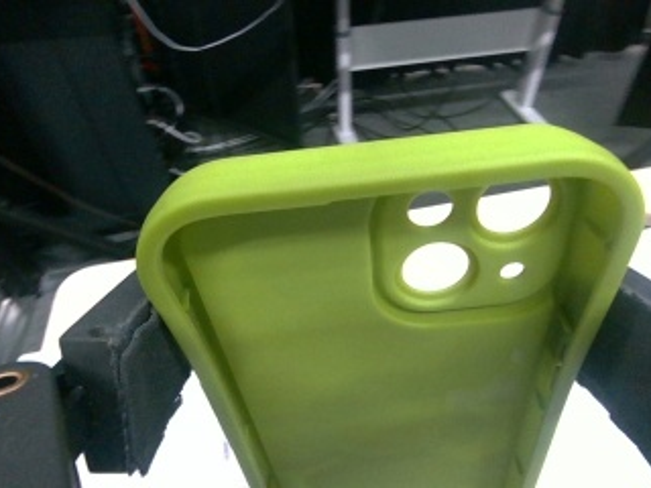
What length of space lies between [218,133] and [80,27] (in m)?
0.648

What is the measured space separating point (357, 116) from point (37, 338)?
1.337 metres

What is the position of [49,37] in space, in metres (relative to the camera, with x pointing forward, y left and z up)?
(0.948, 0.583, 0.438)

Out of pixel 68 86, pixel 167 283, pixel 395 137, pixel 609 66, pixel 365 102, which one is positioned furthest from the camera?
pixel 609 66

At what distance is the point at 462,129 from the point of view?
172.3cm

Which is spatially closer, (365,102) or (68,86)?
(68,86)

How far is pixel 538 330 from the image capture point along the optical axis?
8.0 centimetres

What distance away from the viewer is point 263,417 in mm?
95

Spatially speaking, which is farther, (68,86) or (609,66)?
(609,66)

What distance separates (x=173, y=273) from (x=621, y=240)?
65mm

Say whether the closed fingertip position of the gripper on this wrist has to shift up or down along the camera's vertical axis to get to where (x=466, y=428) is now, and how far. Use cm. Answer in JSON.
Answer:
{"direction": "down", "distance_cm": 3.4}

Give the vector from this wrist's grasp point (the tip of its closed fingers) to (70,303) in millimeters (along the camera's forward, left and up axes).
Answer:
(270, 232, -44)

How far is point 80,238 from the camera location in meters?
1.189

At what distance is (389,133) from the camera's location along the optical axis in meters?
1.726

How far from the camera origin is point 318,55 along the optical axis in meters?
1.715

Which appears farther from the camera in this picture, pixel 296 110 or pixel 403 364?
pixel 296 110

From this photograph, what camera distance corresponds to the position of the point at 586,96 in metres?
1.867

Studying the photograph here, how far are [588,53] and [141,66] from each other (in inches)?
81.58

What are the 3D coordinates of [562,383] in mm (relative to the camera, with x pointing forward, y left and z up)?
(80, -44, -26)

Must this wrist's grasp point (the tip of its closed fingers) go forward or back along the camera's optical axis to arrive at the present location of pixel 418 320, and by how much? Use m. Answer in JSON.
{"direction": "back", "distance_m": 0.034}

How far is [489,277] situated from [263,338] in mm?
41

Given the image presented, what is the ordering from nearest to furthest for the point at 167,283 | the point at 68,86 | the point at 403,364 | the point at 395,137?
the point at 167,283 < the point at 403,364 < the point at 68,86 < the point at 395,137

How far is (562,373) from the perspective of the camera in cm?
7.8

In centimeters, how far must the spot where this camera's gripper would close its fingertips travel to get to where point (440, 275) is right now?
26.7

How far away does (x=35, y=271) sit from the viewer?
1207 mm

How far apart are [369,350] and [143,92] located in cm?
153.4

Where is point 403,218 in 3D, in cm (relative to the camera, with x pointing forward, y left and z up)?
(6.9, -1.2, 0.4)
